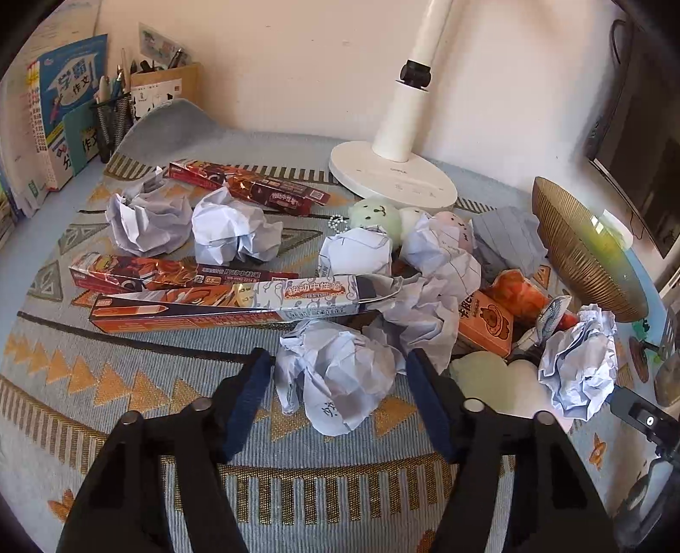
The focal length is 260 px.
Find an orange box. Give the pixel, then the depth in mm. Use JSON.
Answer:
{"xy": [487, 324], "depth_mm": 155}

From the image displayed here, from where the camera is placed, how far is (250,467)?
0.309 ft

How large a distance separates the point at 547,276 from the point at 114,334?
42.2cm

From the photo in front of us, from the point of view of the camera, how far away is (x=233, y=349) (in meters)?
0.132

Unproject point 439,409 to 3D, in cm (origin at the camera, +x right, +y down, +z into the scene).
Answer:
(3.3, 4.3, 7.5)

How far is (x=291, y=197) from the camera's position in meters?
0.211

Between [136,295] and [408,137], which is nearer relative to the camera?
[136,295]

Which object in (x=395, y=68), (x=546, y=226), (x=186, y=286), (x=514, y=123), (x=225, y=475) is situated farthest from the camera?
(x=514, y=123)

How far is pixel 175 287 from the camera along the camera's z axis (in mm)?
125

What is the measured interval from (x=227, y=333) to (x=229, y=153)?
9.35 inches

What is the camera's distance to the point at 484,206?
1.055 ft

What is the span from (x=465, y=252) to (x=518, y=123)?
36.9 centimetres

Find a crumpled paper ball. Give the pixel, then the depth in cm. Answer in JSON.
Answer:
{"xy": [339, 376], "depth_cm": 8.7}

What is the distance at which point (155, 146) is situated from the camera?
23.2cm

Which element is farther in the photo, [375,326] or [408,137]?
[408,137]

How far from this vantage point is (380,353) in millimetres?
94

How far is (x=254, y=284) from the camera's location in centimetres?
11.0

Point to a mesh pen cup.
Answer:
(112,122)

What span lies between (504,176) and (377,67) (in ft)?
0.991

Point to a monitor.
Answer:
[639,140]

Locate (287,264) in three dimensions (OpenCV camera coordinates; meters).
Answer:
(-0.037, -0.009, 0.180)
